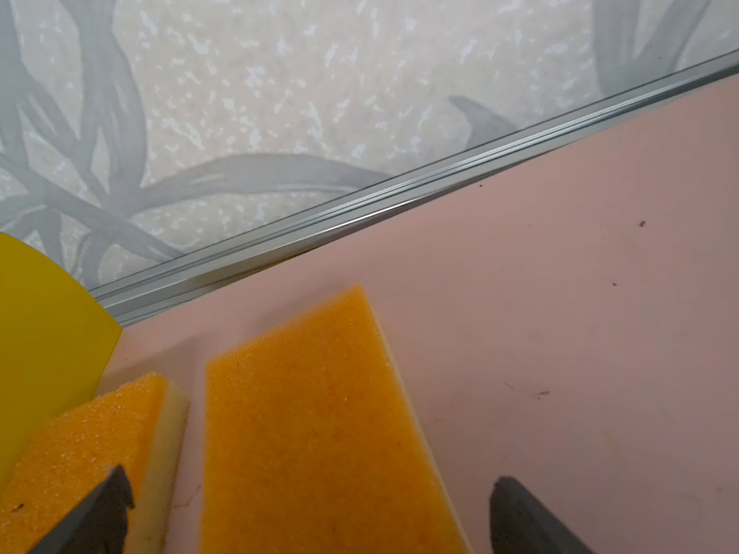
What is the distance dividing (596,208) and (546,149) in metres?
0.09

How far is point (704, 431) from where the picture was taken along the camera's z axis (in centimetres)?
11.9

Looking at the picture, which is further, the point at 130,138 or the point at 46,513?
the point at 130,138

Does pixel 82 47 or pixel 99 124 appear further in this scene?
pixel 99 124

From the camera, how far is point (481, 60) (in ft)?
0.83

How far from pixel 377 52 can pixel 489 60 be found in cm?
6.3

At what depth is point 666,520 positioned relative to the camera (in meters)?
0.11

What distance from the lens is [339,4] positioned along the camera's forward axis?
9.04 inches

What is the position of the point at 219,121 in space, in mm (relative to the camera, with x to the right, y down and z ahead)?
(-98, -94, 265)

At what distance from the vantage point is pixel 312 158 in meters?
0.28

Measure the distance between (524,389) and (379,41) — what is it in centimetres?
19.1

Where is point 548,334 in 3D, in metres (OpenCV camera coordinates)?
(0.056, 0.017, 0.151)

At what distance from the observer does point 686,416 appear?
0.403 feet

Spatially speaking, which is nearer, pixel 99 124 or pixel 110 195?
pixel 99 124

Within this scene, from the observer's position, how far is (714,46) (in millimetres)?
257

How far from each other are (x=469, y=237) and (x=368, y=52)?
124 millimetres

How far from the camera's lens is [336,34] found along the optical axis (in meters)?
0.24
